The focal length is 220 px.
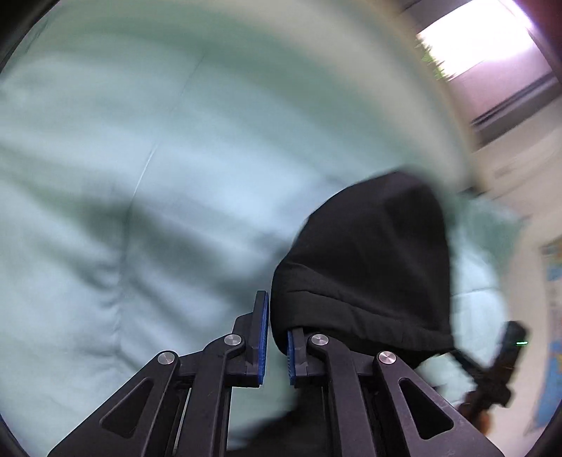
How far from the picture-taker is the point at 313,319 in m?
0.101

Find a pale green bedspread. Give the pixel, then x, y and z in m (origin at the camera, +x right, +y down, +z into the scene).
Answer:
[141, 176], at (-0.083, -0.038, 0.108)

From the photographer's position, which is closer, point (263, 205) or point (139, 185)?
point (139, 185)

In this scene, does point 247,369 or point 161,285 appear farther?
point 161,285

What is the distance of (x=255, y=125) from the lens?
0.175 metres

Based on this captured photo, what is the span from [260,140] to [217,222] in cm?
8.9

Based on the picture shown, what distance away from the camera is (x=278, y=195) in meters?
0.169

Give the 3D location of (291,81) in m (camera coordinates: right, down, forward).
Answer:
(0.016, -0.201, 0.221)

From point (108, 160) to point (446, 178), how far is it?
717mm

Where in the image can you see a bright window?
(485, 42)

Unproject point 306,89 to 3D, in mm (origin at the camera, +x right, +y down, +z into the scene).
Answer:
(37, -197, 233)

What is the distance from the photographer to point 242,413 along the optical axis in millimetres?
106

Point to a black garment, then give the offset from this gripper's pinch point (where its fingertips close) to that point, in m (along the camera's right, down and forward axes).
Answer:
(369,267), offset (0.067, -0.014, 0.017)

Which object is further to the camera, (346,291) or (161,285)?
(346,291)

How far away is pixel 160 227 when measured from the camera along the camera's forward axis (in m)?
0.110

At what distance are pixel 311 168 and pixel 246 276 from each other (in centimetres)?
12.6

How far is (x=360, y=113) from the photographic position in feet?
0.947

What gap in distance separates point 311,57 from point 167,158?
0.963 ft

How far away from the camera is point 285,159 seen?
0.185 metres

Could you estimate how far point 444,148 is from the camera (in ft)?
1.288
